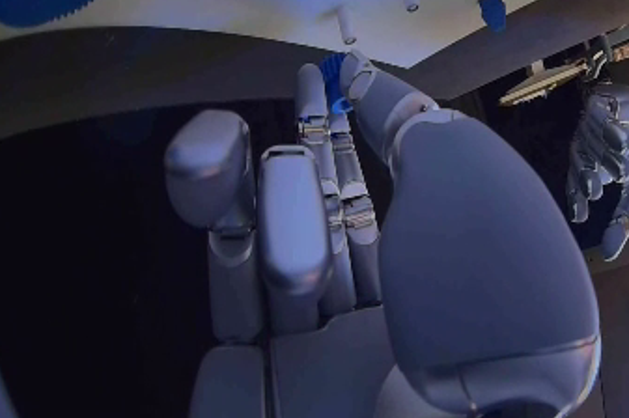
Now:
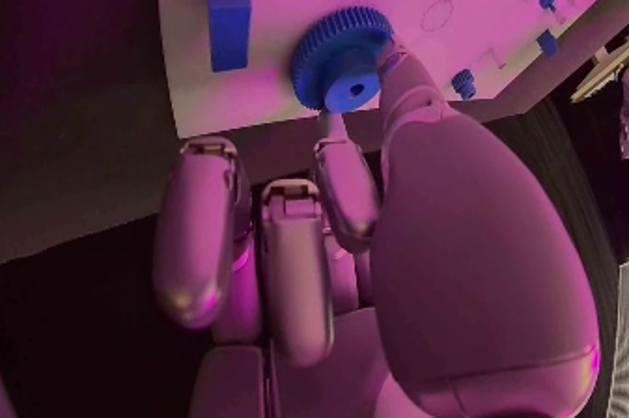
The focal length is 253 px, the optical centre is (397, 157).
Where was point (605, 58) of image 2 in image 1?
[540, 73]
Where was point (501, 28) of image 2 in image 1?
out of view
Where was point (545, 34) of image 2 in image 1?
out of view
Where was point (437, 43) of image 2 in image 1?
out of view
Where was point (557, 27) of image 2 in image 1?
out of view
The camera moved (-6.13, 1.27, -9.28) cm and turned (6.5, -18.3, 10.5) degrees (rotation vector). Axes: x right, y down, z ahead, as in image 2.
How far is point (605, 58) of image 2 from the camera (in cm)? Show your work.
Match in image 1: (540, 73)
Lens distortion: too large to triangulate
Depth ≈ 118.3 cm
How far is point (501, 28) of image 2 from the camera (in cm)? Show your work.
Match in image 1: out of view, so can't triangulate
Depth ≈ 20.5 cm
